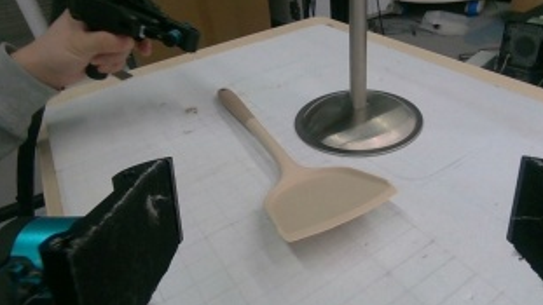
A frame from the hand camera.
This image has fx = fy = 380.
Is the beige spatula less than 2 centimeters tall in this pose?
Nope.
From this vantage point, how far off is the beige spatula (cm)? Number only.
31.3
